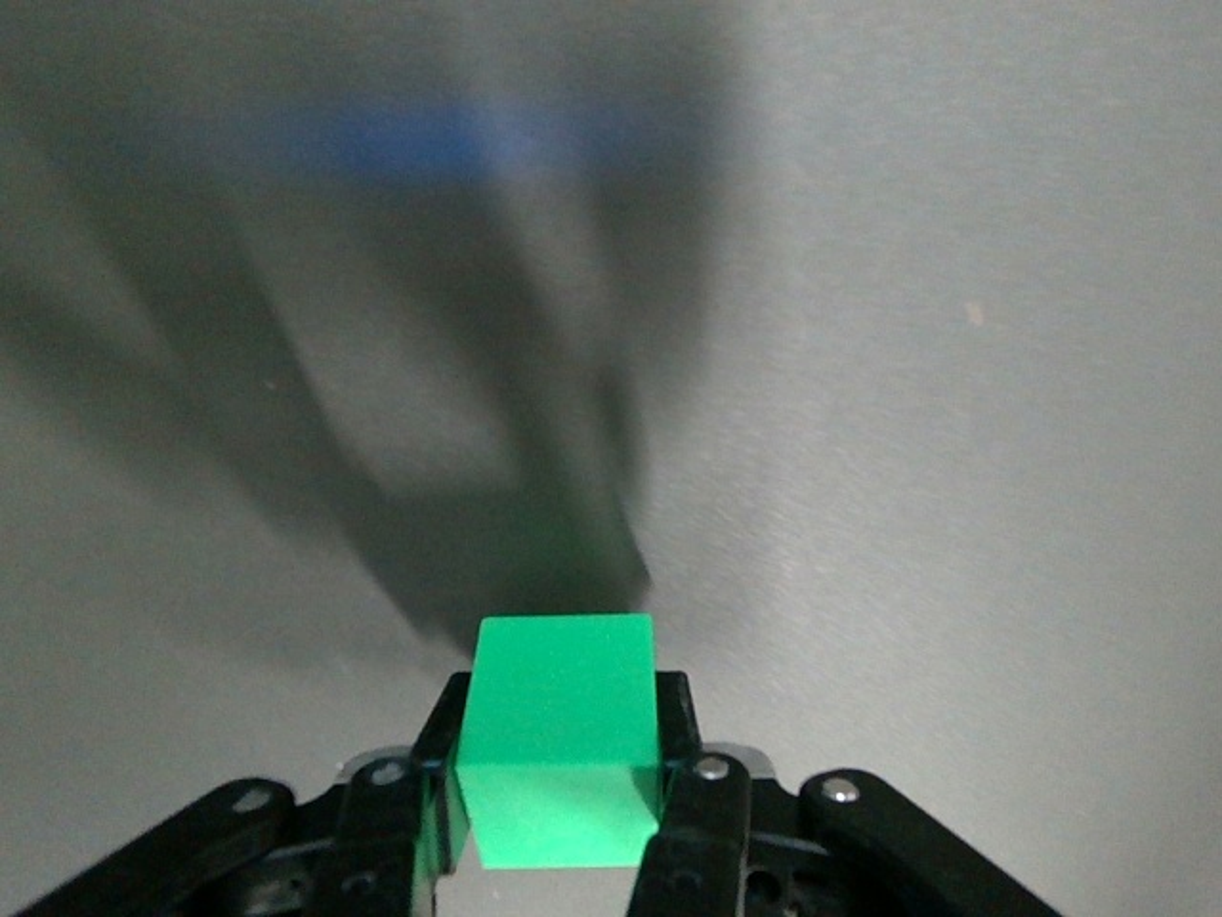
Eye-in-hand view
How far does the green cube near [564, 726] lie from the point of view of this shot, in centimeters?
13.2 cm
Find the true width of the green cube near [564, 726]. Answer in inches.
1.4 in
